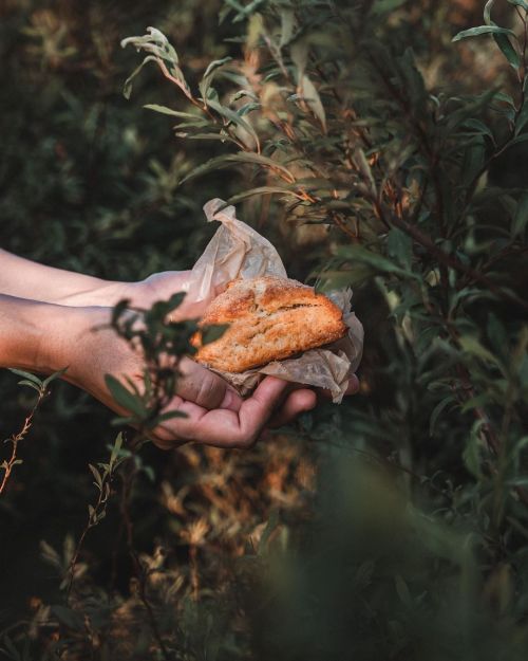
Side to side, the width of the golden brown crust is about 6.9cm.
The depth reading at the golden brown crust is 107.9cm.
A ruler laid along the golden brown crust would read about 12.3cm.
